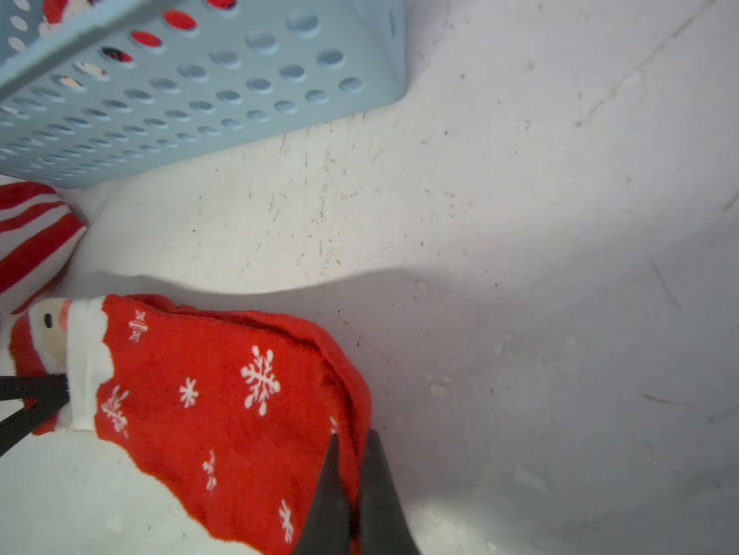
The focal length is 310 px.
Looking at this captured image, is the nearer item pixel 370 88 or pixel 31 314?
pixel 370 88

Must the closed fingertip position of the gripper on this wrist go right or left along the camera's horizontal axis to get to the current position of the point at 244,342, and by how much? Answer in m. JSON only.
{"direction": "left", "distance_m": 0.049}

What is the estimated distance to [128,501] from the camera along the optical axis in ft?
0.586

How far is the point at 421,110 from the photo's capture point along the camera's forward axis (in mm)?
125

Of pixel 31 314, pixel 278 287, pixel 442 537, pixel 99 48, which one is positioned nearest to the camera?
pixel 99 48

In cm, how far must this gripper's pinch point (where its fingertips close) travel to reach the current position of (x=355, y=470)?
1.9

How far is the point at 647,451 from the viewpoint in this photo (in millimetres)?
95

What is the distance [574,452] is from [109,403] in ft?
0.685

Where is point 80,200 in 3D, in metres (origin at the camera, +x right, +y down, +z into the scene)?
(-0.224, -0.056, 0.225)

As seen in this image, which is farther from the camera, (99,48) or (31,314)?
(31,314)

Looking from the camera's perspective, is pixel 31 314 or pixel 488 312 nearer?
pixel 488 312

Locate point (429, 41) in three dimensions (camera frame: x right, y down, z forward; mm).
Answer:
(24, -89, 126)

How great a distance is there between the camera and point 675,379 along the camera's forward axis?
9.4 cm

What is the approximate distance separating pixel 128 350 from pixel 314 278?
0.356 ft

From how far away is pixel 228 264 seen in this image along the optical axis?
15.9 centimetres

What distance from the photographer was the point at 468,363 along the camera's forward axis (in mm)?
114

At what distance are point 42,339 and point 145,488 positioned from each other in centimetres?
10.1

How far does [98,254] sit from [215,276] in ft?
0.394

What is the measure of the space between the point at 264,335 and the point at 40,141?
0.490 feet

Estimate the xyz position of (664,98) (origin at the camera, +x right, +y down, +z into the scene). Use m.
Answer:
(0.089, -0.050, 0.098)

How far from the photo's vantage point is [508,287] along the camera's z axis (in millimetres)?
111

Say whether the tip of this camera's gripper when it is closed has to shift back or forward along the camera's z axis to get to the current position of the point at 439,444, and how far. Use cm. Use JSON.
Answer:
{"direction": "forward", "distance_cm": 2.0}

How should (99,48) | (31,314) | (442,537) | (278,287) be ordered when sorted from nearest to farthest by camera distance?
1. (99,48)
2. (442,537)
3. (278,287)
4. (31,314)

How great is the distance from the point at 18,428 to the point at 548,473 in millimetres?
264

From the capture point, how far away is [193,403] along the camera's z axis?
0.454ft

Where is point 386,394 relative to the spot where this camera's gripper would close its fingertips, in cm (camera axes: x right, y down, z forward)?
(1.1, -0.6, 2.8)

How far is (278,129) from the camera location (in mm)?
141
